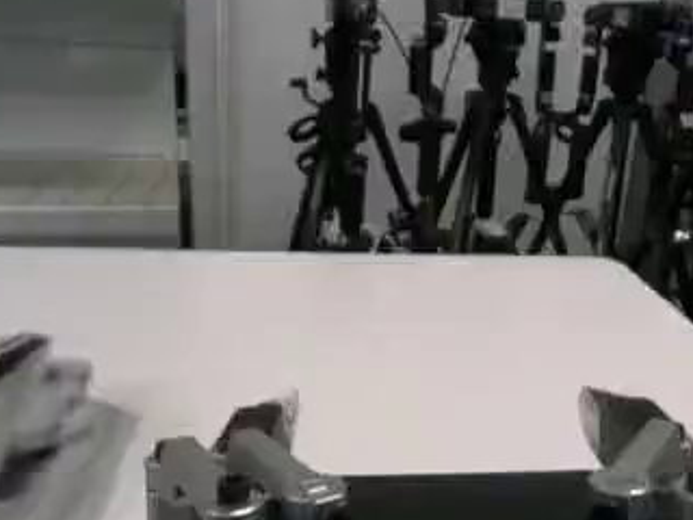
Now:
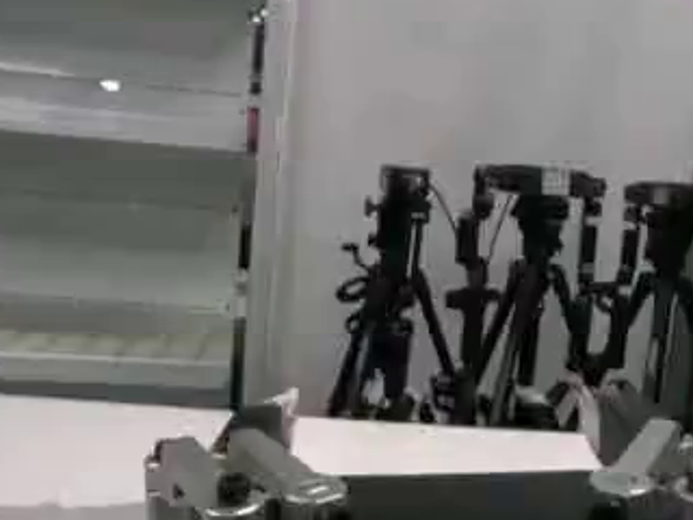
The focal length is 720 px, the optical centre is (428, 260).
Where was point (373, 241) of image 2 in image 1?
[322, 76]
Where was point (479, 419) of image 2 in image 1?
[439, 251]
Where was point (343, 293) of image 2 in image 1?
[294, 133]
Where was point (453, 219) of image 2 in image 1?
[404, 48]
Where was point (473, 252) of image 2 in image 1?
[426, 82]
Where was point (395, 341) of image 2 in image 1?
[349, 177]
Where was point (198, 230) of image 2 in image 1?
[132, 74]
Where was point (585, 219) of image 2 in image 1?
[543, 45]
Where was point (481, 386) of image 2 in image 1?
[441, 222]
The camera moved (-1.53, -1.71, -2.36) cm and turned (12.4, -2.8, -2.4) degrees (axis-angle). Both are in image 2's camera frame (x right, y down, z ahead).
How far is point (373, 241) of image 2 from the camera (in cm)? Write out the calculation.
Match in image 1: (322, 76)
Lens distortion: small
With the camera's turn undone = (322, 76) rotated by (-12.4, 2.8, 2.4) degrees = (365, 233)
Disparity in x = 365 - 373 = -8 px, too small to triangulate
Depth: about 131.7 cm
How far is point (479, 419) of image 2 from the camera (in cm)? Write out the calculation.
Match in image 1: (439, 251)
Lens distortion: small
With the camera's turn undone = (439, 251) rotated by (-12.4, 2.8, 2.4) degrees = (472, 410)
Disparity in y = 410 - 419 = -9 px, too small to triangulate
Depth: about 127.8 cm
